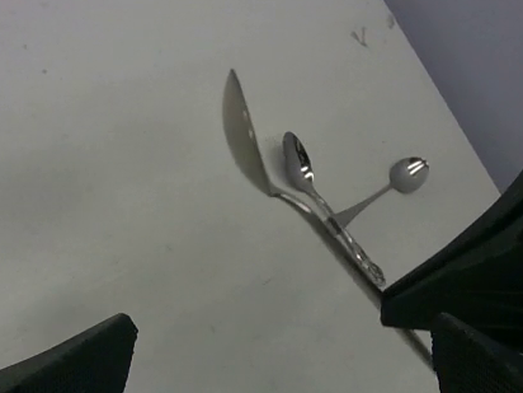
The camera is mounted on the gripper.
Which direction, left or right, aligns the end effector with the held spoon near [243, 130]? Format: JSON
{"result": "left"}
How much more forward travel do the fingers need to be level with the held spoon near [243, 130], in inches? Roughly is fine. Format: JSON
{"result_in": 11}
